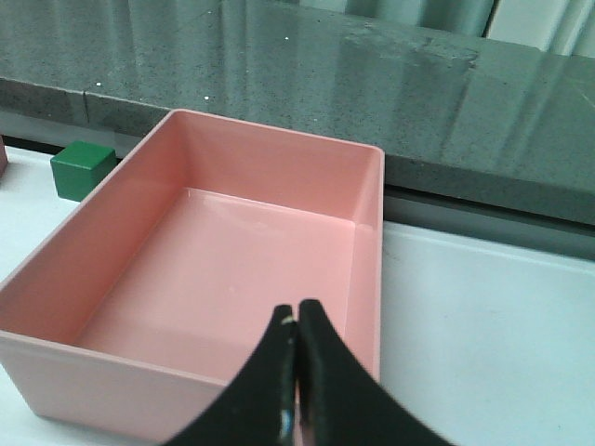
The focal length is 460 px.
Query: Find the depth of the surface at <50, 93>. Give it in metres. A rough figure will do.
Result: The surface at <50, 93> is at a depth of 0.53 metres.
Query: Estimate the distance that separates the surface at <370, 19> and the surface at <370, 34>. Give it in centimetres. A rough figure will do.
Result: The segment joining the surface at <370, 19> and the surface at <370, 34> has a length of 13 centimetres.
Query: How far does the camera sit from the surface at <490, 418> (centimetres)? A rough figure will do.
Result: The distance between the lens and the surface at <490, 418> is 37 centimetres.
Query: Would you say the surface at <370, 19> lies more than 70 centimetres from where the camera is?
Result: yes
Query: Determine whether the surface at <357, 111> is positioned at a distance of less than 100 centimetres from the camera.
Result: yes
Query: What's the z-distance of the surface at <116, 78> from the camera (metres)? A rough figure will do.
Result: The surface at <116, 78> appears at a camera distance of 0.57 metres.
